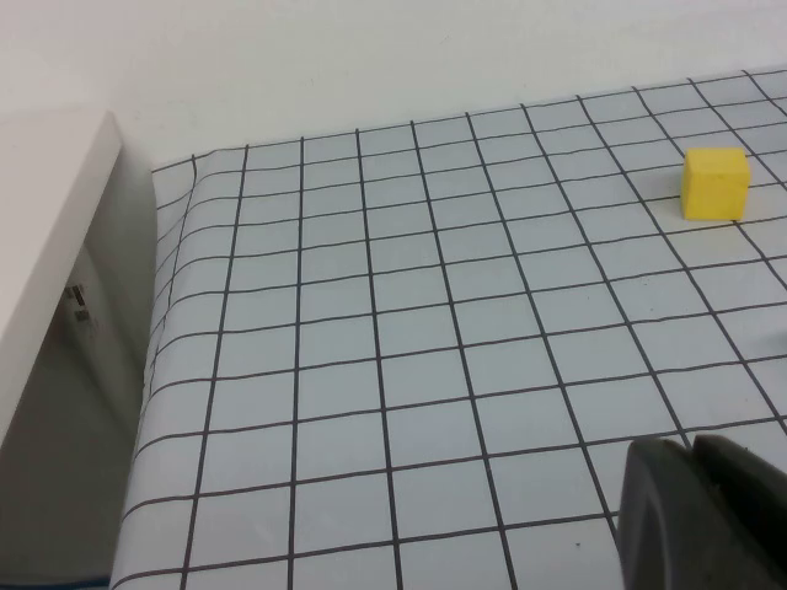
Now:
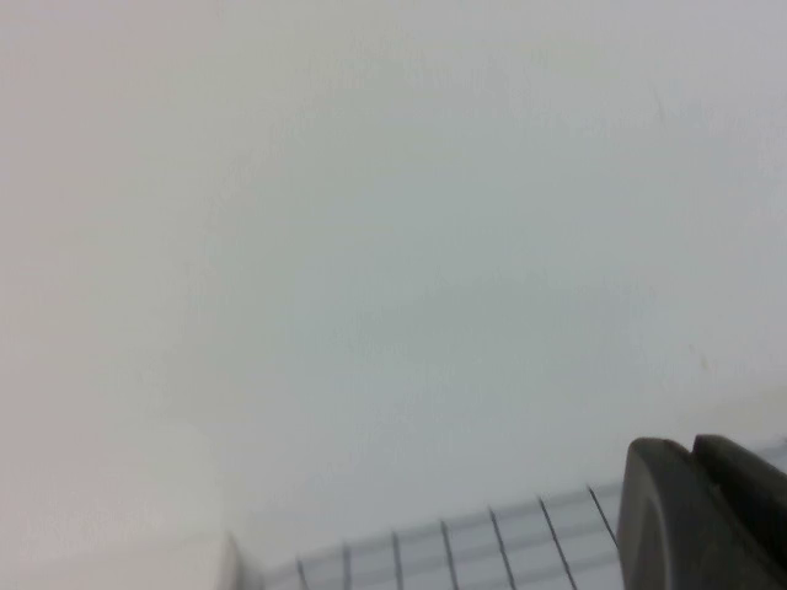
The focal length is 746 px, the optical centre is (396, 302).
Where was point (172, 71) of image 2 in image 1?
out of view
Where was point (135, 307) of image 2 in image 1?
out of view
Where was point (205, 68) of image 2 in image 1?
out of view
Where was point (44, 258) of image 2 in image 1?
out of view
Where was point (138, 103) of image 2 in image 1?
out of view
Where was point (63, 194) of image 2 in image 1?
out of view
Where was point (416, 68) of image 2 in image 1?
out of view
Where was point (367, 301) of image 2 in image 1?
out of view
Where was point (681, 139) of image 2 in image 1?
out of view
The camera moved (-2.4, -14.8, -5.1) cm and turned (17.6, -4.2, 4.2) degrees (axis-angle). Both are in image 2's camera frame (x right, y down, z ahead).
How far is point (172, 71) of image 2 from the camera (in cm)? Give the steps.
In image 1: out of view, so can't triangulate
Depth ≈ 53.5 cm
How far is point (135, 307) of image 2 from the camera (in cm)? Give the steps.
In image 1: out of view, so can't triangulate
Depth ≈ 60.2 cm
